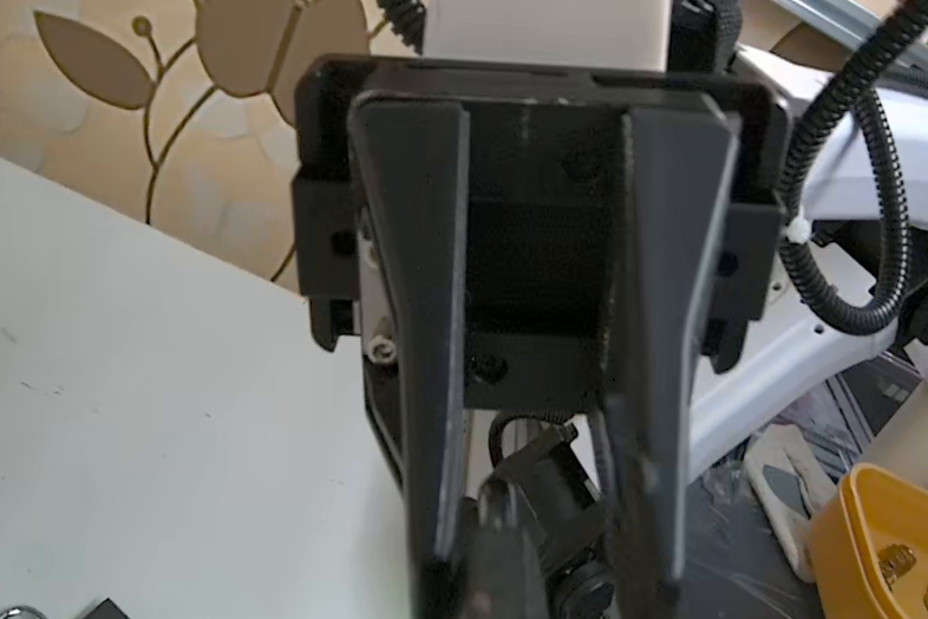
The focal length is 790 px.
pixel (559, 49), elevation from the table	38.8 cm
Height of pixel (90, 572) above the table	0.0 cm
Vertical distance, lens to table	42.5 cm
